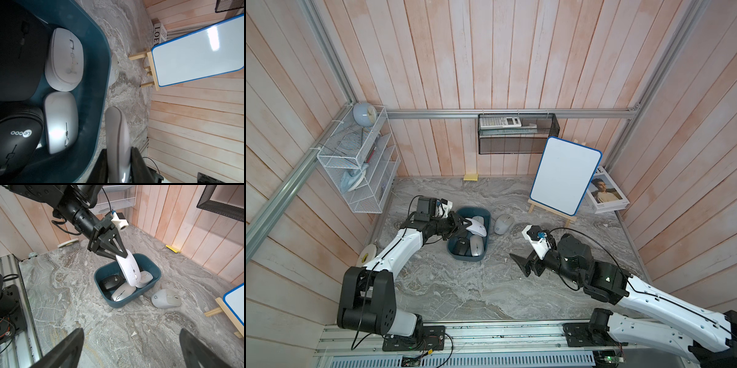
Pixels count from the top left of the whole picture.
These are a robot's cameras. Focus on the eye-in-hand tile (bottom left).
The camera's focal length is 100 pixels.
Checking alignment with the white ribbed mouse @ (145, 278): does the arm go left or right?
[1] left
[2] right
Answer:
2
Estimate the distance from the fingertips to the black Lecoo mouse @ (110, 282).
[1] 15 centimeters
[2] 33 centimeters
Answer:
2
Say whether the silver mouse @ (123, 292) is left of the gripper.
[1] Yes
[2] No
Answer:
1
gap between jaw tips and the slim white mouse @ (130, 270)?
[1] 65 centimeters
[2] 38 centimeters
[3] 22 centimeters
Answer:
3
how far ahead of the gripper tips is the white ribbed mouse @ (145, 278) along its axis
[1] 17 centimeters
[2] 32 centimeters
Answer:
2
